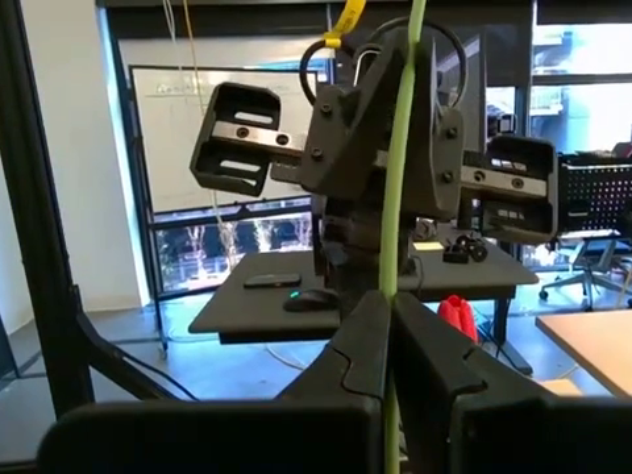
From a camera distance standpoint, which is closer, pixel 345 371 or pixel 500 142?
pixel 345 371

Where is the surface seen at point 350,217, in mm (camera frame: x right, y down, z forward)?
(18, -10, 220)

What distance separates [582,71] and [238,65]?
2.84 m

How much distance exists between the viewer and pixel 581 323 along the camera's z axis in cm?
98.4

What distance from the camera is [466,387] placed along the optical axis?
5.9cm

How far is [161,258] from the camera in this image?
10.292 feet

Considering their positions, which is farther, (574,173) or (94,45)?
(94,45)

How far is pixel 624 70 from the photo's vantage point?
3436 millimetres

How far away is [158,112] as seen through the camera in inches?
106.23

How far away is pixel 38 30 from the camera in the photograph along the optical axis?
278.8cm

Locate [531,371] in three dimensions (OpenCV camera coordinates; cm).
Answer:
(118.9, 74.6, 225.4)

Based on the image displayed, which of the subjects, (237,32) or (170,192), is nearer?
(170,192)

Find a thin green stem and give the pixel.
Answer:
[394,157]

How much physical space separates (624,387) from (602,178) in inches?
65.58

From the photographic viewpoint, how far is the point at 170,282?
318.9 centimetres

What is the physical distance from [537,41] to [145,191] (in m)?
3.24

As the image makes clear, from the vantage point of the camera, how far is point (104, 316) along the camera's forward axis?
10.817 ft

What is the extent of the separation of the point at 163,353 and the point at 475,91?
250.8 centimetres
